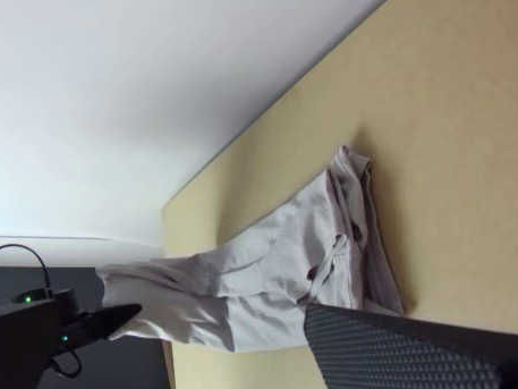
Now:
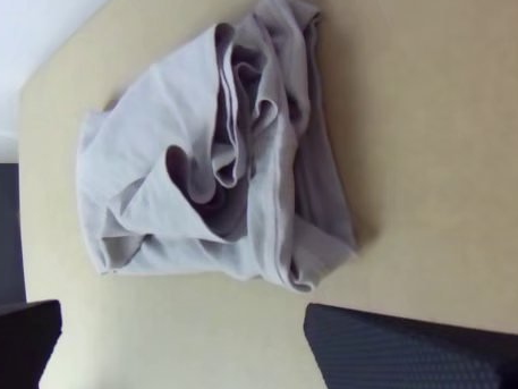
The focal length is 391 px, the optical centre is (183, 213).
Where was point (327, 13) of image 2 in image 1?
[375, 160]
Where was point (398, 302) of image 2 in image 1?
hidden
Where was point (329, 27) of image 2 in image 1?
[377, 170]
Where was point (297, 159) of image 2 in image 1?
[365, 264]
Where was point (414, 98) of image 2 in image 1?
[429, 214]
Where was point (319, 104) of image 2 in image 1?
[374, 225]
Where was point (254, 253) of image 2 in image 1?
hidden
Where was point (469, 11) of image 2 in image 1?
[458, 146]
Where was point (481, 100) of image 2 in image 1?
[468, 208]
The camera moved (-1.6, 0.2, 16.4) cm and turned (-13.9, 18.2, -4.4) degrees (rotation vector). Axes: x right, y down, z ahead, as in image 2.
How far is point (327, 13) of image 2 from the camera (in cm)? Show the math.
In image 1: (375, 160)
Lens distortion: too large to triangulate
Depth ≈ 24.2 cm
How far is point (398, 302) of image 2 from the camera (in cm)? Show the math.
In image 1: hidden, so can't triangulate
Depth ≈ 21.5 cm
